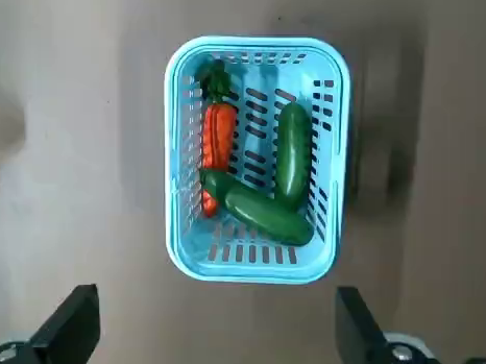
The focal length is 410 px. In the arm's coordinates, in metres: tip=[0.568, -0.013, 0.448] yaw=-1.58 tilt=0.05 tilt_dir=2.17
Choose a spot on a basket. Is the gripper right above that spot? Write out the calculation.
Basket: pixel (258, 159)
Where the gripper would land: (250, 142)
Gap right in the picture: about 0.011 m
Gap up in the picture: about -0.025 m
Picture right, in the arm's axes = (cos(yaw), sin(yaw)) = (cos(-1.58), sin(-1.58)) = (-0.009, -1.000)
Picture up, in the arm's axes = (-sin(yaw), cos(yaw)) = (1.000, -0.009)
Move = gap right * picture right + gap up * picture up = 0.011 * (-0.009, -1.000) + (-0.025) * (1.000, -0.009) = (-0.025, -0.011) m
Target = tip + move = (0.568, -0.013) + (-0.025, -0.011) = (0.543, -0.024) m
Distance to move = sqrt((-0.025)^2 + (-0.011)^2) = 0.027 m
Lined up (within 0.02 m)? 0.027 >= 0.02, so no
